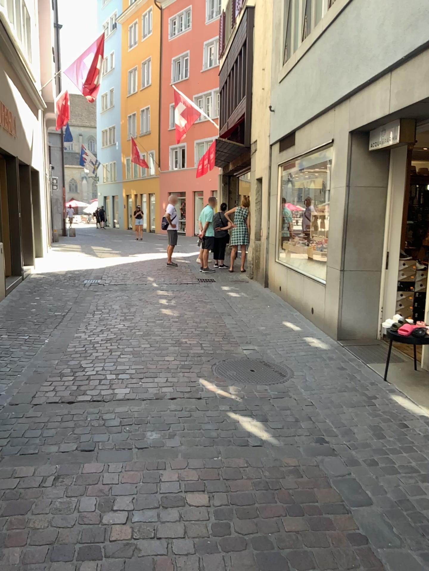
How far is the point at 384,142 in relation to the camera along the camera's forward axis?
4434mm

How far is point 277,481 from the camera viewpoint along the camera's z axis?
98.7 inches

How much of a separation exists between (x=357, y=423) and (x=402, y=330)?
1.13 meters

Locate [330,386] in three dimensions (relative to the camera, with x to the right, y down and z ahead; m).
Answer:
(0.95, 0.84, 3.95)

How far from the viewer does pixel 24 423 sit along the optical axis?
3.15 meters

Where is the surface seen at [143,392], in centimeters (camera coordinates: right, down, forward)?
(-56, 84, 370)

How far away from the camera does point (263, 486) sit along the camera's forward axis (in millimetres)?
2457

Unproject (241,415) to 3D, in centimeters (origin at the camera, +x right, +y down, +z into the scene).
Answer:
(18, 92, 335)

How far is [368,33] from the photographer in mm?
4254

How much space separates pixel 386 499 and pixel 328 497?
292 millimetres

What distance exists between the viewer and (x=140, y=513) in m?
2.21

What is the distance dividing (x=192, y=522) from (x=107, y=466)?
677mm

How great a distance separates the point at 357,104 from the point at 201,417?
3.32 metres

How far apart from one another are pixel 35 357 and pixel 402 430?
10.6ft

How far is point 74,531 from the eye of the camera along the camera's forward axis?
208cm

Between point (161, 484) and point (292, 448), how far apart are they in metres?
0.87

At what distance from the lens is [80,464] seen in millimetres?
2635

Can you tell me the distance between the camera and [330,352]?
4879 millimetres
